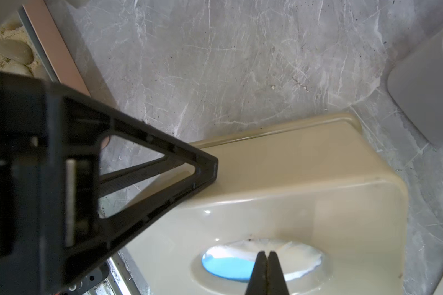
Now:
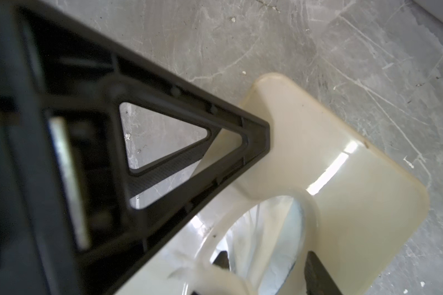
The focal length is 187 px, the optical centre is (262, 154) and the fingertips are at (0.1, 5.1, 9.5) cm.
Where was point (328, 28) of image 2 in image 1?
[341, 113]
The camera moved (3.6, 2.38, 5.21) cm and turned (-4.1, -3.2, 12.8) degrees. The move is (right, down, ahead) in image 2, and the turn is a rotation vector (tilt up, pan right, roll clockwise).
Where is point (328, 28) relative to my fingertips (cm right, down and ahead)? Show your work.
Match in image 1: (341, 113)
Lens distortion: small, but non-square pixels can throw off triangulation
Depth by eye ≈ 18.0 cm
Right of the camera ≈ 6.3 cm
Down from the camera ≈ -11.3 cm
Offset = (right, down, depth) − fingertips = (6.3, -11.3, 18.0) − (0.1, 5.1, 9.5) = (6.2, -16.4, 8.5) cm
Between the fingers? no
